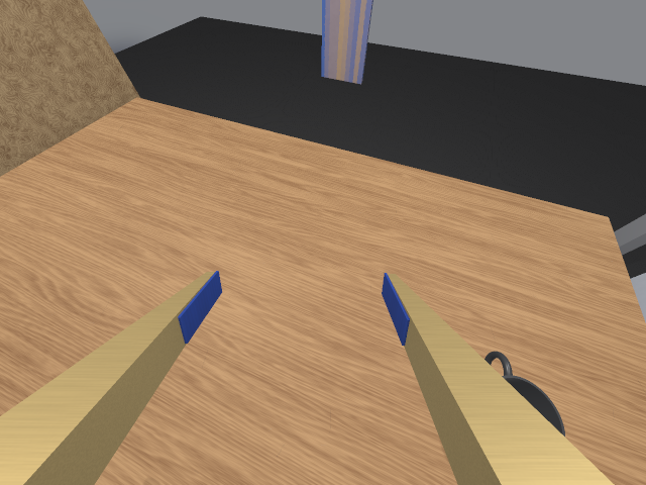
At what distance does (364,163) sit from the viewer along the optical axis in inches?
27.17

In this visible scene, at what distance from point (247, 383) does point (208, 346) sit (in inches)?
3.79

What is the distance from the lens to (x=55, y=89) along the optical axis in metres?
0.684

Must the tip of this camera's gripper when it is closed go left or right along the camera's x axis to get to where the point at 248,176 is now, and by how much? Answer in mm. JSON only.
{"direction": "left", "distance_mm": 194}

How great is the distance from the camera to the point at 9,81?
60.5cm

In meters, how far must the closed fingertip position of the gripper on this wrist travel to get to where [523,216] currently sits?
0.686

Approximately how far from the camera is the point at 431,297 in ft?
1.527

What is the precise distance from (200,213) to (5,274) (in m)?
0.386

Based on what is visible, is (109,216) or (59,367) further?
(109,216)

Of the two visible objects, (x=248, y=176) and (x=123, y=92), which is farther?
(x=123, y=92)

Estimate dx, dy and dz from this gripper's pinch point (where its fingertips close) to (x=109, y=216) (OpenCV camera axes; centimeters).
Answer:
(-50.3, -8.4, 43.9)

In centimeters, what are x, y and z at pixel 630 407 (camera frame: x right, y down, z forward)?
(48.1, 25.8, 37.0)

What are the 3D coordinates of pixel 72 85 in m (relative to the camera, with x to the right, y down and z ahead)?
(-0.759, -0.475, 0.714)

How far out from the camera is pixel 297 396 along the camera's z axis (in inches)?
14.67

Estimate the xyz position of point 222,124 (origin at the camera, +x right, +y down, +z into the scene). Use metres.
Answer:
(-0.337, -0.394, 0.792)

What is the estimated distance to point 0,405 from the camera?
1.187 feet

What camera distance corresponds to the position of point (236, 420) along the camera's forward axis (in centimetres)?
35.5

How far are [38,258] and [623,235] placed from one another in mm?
2241

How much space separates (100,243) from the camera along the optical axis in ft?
1.728

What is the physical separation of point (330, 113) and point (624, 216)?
259.8cm

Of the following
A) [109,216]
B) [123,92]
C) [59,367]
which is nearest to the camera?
[59,367]

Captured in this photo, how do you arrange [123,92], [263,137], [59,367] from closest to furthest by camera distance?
[59,367] → [263,137] → [123,92]

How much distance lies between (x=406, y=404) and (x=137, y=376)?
0.409 metres

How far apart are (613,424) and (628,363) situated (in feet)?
0.389

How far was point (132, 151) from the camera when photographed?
2.325 feet

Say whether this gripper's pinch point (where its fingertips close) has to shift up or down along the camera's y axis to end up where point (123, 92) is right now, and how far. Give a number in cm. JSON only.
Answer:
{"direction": "up", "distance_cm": 55.7}
